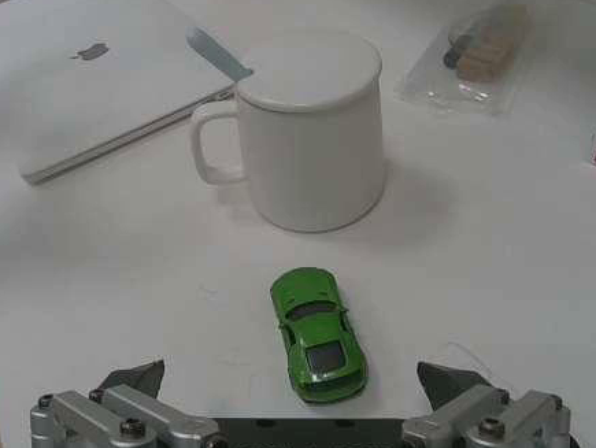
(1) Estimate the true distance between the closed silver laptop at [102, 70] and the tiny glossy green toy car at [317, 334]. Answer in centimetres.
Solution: 36.8 cm
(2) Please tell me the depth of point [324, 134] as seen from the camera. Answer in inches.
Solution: 11.6 in
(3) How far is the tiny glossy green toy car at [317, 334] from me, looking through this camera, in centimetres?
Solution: 26.6 cm
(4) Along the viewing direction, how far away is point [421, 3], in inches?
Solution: 21.9 in
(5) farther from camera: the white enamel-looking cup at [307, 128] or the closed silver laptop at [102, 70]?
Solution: the closed silver laptop
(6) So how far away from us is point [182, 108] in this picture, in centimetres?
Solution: 44.7 cm
